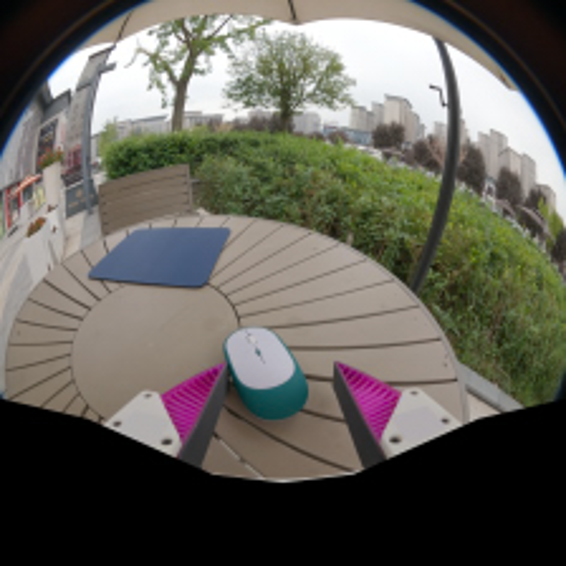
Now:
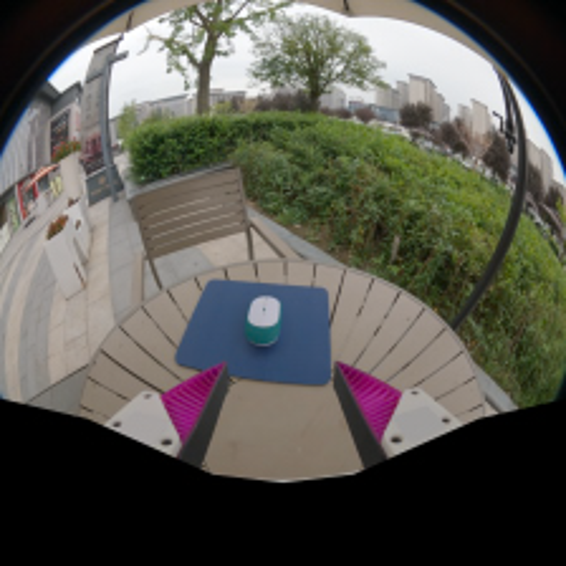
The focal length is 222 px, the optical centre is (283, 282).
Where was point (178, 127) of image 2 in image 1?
[150, 142]
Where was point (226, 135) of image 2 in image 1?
[194, 151]
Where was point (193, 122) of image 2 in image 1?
[165, 138]
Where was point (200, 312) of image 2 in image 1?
[119, 246]
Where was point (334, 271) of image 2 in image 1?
[246, 220]
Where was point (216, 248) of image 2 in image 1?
hidden
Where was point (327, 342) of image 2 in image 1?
[215, 258]
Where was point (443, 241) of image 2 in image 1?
[395, 229]
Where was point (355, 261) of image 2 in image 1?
hidden
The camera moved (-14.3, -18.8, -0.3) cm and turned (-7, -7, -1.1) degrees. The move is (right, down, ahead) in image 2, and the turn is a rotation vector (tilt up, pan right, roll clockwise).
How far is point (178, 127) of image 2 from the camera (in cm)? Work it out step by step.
Same point in image 1: (150, 142)
Lens distortion: too large to triangulate
Depth ~ 216.0 cm
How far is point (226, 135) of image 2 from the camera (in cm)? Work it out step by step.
Same point in image 1: (194, 151)
Lens distortion: too large to triangulate
Depth ~ 264.3 cm
